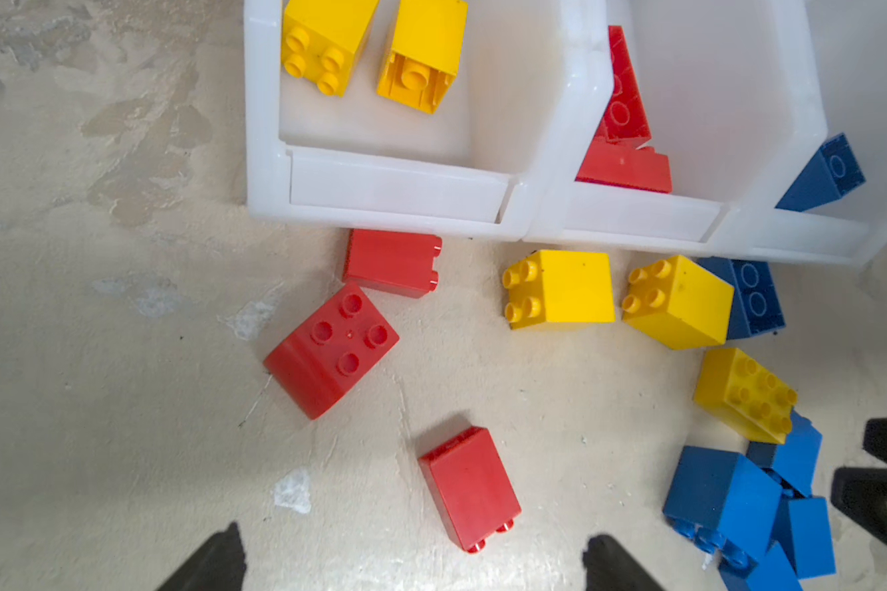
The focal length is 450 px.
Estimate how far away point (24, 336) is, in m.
0.164
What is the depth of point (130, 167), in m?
0.185
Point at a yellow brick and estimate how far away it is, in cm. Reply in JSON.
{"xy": [328, 13], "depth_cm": 18.7}
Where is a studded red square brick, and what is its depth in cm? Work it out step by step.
Position in the image: (346, 338)
Opposite edges: (287, 392), (377, 311)
Size in the image = √((377 − 287)² + (392 − 311)²) = 121 px
Physical size ≈ 4.8 cm
Depth = focal length × physical size / size in the image = 450 × 4.8 / 121 = 17.9 cm
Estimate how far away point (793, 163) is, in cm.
20.8
